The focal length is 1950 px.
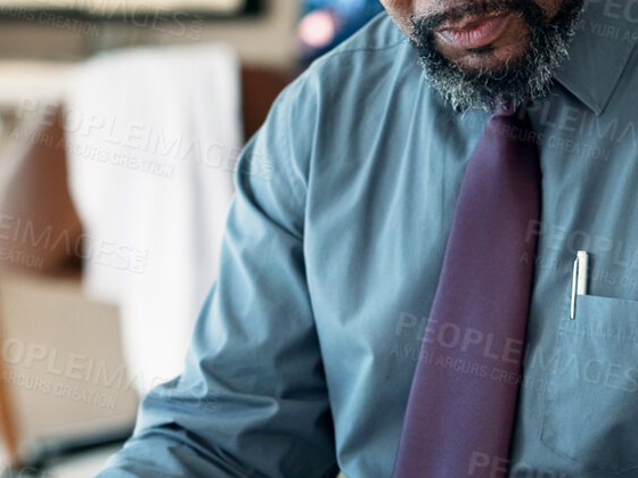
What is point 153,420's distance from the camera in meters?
1.56

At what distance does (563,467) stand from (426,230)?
0.21 metres

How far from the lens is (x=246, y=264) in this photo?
5.22 feet

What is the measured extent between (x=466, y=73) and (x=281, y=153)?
0.20 metres

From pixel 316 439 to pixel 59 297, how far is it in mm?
3457

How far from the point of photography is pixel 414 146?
5.06 ft

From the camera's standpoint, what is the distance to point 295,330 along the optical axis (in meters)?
1.56

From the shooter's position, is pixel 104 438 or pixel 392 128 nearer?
pixel 392 128

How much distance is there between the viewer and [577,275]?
1.44 m

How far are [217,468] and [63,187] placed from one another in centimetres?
268

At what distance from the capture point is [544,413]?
1434 millimetres

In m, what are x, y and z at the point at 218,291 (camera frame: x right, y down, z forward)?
(-0.08, 0.04, 1.61)

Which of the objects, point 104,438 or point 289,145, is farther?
point 104,438

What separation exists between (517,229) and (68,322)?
363cm

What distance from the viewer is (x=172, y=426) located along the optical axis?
1.56 meters

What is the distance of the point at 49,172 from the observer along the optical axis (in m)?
4.17

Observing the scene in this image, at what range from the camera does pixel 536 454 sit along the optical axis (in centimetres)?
144

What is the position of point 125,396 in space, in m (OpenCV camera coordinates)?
(-0.49, 0.40, 4.98)

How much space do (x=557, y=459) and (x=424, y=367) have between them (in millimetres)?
118

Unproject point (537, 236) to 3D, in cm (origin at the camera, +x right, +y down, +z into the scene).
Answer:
(16, 0, 145)
